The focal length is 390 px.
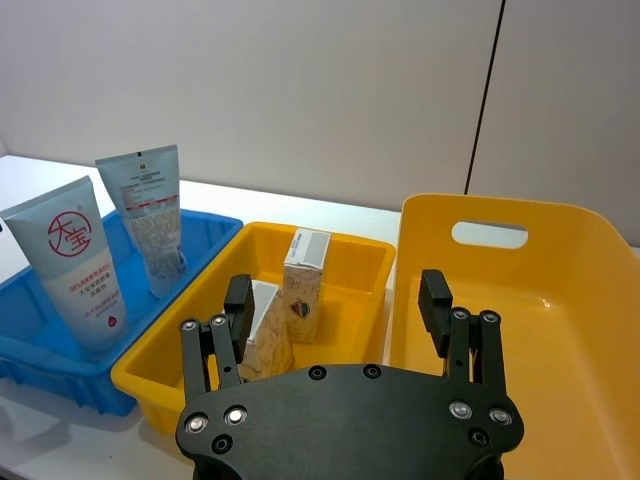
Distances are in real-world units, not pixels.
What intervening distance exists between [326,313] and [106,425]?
227 millimetres

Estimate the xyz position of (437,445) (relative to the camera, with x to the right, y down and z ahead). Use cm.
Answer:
(2.9, 5.2, 9.9)

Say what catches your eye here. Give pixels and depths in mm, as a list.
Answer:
- taller tube [151, 214]: 389 mm

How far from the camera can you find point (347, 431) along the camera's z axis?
103 mm

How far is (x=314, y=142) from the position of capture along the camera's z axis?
61.1cm

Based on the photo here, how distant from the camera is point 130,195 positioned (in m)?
0.37

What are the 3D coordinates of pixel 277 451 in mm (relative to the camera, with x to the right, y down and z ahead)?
(-11, 54, 100)

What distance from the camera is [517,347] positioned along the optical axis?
1.305ft

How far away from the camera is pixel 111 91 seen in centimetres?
67.0

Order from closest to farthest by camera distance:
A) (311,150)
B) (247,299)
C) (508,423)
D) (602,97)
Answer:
1. (508,423)
2. (247,299)
3. (602,97)
4. (311,150)

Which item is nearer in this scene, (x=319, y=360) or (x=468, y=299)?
(x=319, y=360)

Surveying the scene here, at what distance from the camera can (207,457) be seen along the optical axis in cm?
10.1

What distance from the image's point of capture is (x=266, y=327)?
0.972ft

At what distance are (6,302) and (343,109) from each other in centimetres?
46.3

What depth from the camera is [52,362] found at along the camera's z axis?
0.30m

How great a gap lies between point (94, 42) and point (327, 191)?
1.466 feet

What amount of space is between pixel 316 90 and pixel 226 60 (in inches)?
5.80

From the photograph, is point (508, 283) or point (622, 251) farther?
point (508, 283)
